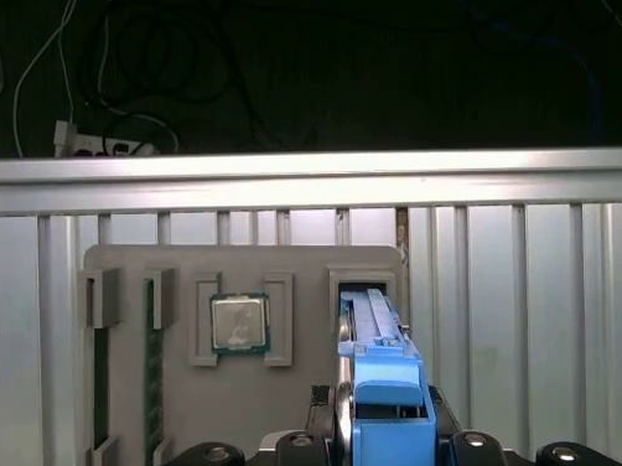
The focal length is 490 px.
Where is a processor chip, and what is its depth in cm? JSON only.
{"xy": [239, 325], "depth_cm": 30.7}
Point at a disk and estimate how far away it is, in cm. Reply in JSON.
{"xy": [389, 446], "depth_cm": 12.4}
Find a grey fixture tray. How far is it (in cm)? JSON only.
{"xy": [190, 409], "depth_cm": 31.8}
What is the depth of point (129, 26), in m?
1.153
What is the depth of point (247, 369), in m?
0.318
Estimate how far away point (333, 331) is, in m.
0.317
